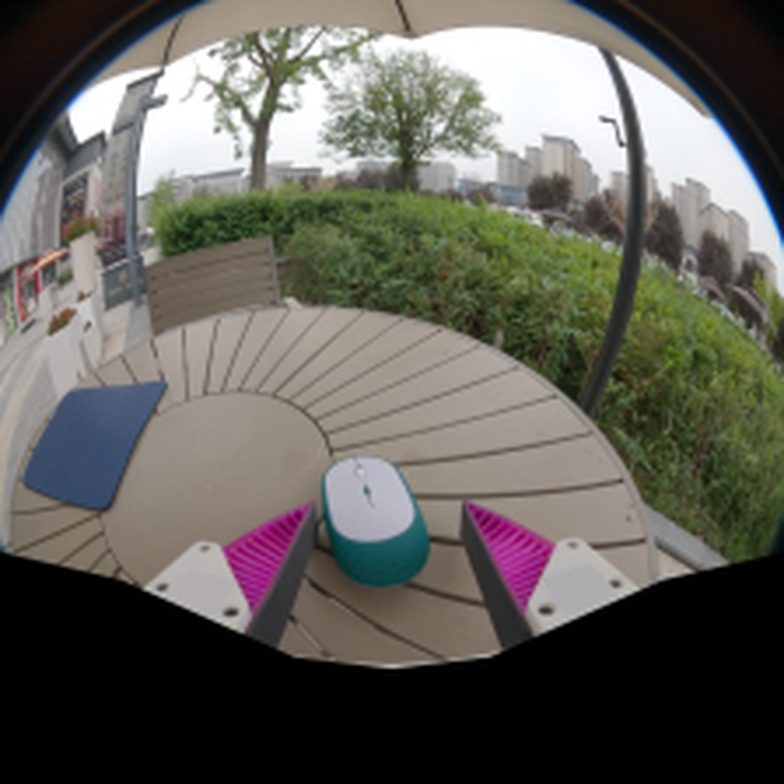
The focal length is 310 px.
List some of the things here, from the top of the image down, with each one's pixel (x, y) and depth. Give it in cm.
black metal pole: [593, 390]; 65.4 cm
teal computer mouse: [376, 526]; 16.3 cm

